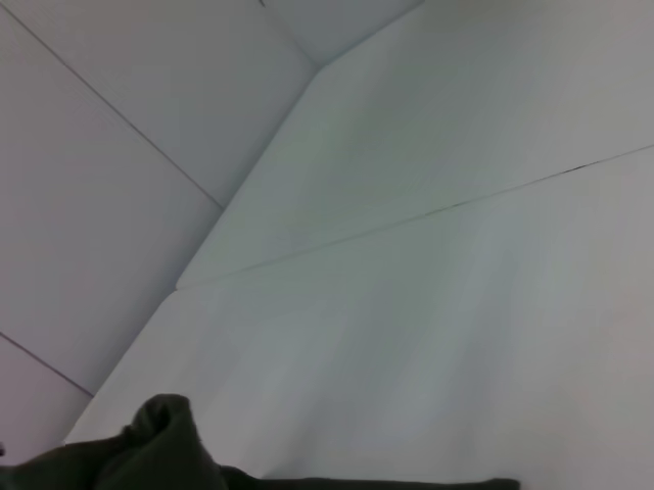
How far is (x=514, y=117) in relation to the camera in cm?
61.1

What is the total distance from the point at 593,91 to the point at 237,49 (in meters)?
0.801

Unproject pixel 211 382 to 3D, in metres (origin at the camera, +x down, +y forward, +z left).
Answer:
(0.146, 0.676, 0.133)

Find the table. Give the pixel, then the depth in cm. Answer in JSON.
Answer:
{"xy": [429, 338], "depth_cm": 46.7}

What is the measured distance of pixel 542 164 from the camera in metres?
0.522

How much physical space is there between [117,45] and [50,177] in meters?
0.250

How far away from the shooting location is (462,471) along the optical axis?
364 millimetres

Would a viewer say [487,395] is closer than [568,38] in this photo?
Yes

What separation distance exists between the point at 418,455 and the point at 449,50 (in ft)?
2.081

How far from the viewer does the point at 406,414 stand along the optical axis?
0.428 metres

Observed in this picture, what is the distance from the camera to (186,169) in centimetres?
109.6

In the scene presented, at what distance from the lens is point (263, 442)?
1.727ft

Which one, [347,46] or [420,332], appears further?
[347,46]

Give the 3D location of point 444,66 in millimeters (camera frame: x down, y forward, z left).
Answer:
(-245, 840, -150)

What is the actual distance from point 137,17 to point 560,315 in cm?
91.8

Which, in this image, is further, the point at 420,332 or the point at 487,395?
the point at 420,332

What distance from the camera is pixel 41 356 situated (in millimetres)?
925

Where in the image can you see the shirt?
(154, 449)

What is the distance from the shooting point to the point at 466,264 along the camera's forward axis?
497 mm
